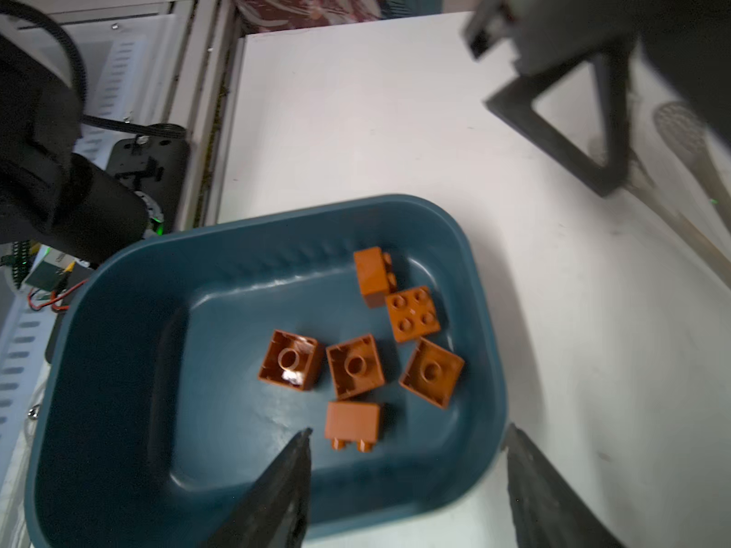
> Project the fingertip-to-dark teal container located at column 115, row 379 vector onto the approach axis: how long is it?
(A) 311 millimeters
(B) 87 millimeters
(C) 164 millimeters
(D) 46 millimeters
B
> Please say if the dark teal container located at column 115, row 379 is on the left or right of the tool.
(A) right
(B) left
B
